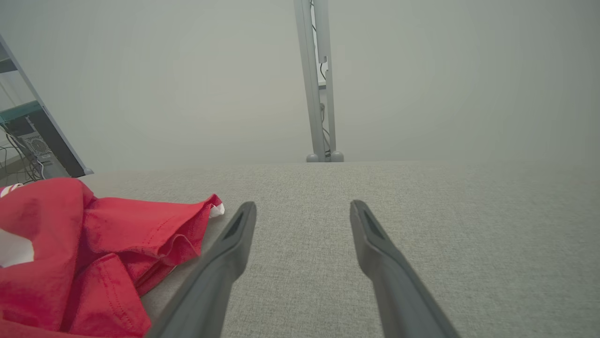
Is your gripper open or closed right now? Open
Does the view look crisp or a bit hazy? A bit hazy and washed out
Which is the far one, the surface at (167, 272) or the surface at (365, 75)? the surface at (365, 75)
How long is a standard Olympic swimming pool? A standard Olympic swimming pool is 50 metres long.
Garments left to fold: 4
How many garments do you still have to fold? I still have 4 garments left to fold.
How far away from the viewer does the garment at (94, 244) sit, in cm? 19.0 cm
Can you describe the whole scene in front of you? A crumpled red fabric item with some white parts lies on the left of a grey, textured surface, with my two gripper fingers reaching in from the bottom. Behind the surface is a plain pale wall with a grey metal post in front of it. At the far left there is a dark piece of equipment with some cables.
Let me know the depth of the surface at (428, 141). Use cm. 62.5 cm
